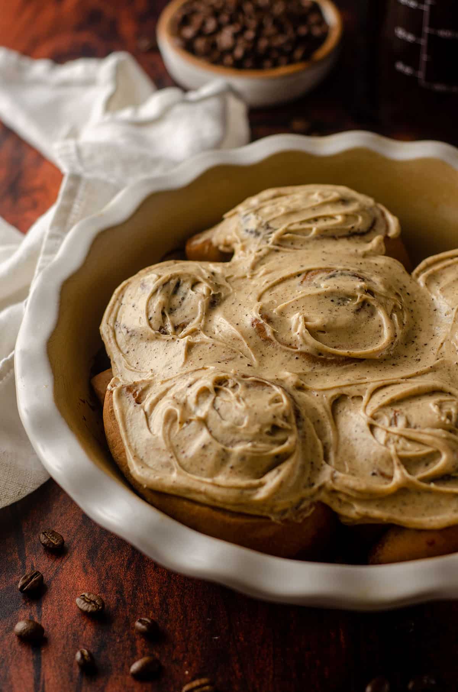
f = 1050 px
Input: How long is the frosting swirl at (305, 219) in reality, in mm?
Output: 85 millimetres.
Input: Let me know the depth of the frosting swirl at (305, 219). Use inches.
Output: 19.9 inches.
